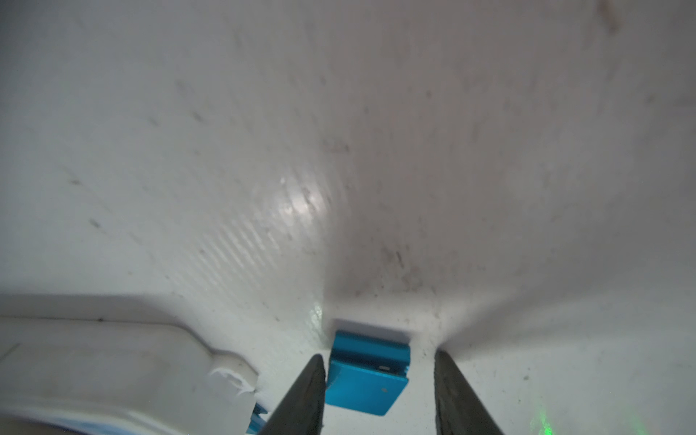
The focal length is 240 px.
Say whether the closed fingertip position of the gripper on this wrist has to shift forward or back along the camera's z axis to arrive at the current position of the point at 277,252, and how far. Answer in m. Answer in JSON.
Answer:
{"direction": "back", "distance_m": 0.024}

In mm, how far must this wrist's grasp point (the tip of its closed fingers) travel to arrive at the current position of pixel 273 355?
48

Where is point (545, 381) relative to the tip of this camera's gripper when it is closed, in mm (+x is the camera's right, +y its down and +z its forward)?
(76, 10, 6)

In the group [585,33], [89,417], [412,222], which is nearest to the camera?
[585,33]

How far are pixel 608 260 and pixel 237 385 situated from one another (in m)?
0.159

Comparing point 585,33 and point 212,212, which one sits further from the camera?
point 212,212

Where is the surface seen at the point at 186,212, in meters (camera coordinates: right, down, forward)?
(-0.046, -0.003, 0.064)

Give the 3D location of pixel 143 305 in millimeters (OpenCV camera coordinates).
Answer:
(-88, 30, 98)

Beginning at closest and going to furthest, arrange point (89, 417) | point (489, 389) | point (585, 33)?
1. point (585, 33)
2. point (89, 417)
3. point (489, 389)

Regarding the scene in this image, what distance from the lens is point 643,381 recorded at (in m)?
0.093

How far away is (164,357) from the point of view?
0.294ft

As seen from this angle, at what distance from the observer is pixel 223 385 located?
11.9cm

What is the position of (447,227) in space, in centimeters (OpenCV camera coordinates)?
(2.1, 0.1, 6.0)

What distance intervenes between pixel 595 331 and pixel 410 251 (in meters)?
0.069

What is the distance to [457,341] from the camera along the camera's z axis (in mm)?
91

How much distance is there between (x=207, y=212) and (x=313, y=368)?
0.058m

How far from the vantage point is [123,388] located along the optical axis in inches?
3.29

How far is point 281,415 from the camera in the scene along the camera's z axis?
0.063 m

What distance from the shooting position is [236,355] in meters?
0.120

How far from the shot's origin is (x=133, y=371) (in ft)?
0.283

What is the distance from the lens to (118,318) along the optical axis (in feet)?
0.348

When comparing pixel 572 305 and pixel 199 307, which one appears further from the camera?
pixel 199 307

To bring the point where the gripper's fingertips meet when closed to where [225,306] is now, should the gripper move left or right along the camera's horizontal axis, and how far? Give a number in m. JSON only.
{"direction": "left", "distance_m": 0.053}

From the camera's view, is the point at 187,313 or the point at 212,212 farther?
the point at 187,313

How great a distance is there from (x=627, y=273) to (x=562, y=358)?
0.044m
